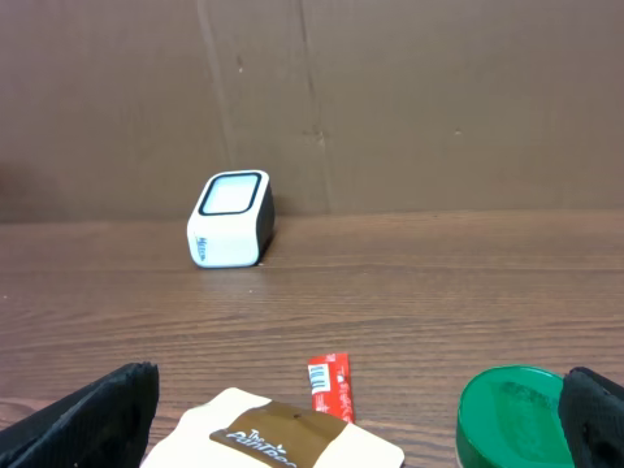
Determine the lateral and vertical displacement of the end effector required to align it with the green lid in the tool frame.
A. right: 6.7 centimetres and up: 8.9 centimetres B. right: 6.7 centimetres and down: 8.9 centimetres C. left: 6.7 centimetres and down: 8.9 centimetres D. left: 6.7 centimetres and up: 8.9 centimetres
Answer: B
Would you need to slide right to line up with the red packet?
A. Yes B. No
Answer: B
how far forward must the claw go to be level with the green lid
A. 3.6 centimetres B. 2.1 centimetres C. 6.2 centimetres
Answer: C
